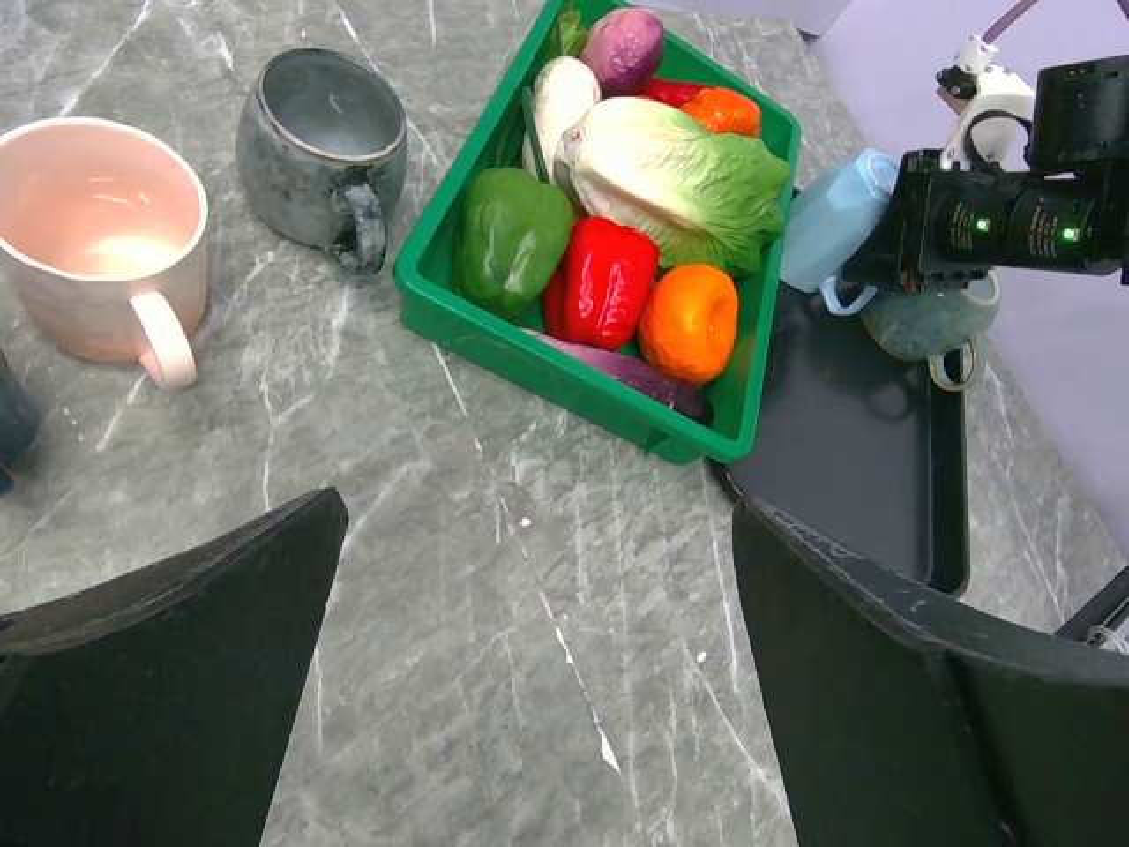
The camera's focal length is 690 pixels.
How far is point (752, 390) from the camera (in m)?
0.46
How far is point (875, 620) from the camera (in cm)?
8.2
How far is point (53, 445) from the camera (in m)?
0.34
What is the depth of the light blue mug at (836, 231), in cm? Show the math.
Actual size ≈ 12.0 cm
Opposite edges: (823, 299), (850, 159)
Size in pixels = sqrt((850 - 823)^2 + (299 - 159)^2) = 143 px
Depth = focal length * actual size / size in pixels = 690 * 12.0 / 143 = 57.9 cm
